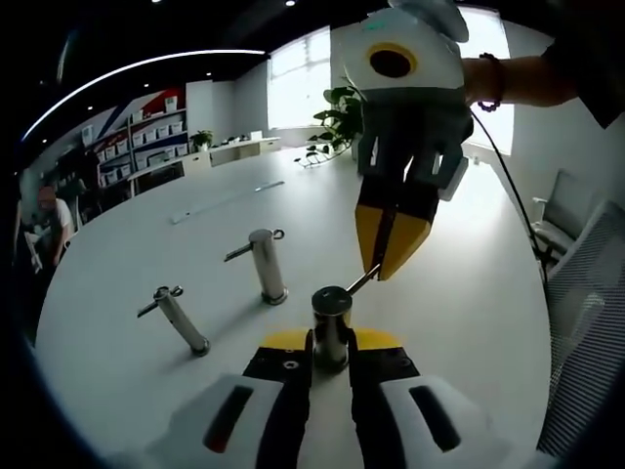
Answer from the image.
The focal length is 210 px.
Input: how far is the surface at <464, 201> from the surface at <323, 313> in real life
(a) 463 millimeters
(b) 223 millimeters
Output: a
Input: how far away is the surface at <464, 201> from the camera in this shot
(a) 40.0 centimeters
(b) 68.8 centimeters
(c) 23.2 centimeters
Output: a
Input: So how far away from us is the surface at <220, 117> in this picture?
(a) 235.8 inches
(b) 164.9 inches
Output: b
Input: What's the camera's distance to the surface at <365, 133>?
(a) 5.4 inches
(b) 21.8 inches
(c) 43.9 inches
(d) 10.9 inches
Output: a
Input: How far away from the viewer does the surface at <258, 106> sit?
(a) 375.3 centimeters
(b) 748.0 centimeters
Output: a
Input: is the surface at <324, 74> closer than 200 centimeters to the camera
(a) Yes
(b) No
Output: b
